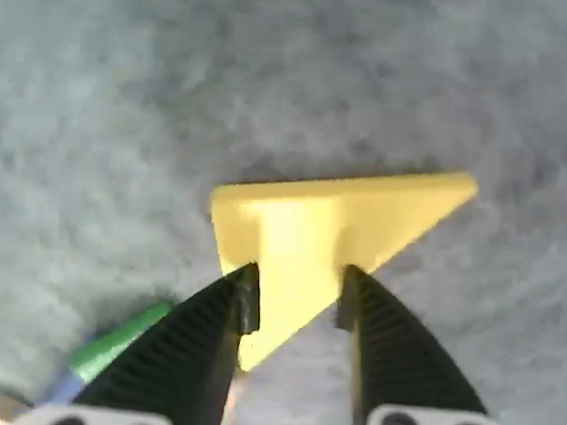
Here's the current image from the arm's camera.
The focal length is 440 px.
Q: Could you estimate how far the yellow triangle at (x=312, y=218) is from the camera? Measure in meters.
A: Somewhere near 0.120 meters.
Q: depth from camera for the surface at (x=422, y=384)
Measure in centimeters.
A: The surface at (x=422, y=384) sits about 8.3 centimeters away.
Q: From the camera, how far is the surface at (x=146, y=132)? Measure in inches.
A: 4.6 inches from the camera.
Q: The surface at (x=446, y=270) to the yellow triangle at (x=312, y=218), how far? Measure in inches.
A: It comes to 1.9 inches.
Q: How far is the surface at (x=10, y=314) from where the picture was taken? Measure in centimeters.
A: The camera is 14.8 centimeters from the surface at (x=10, y=314).
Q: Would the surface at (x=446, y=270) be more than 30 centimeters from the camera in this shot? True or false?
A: False
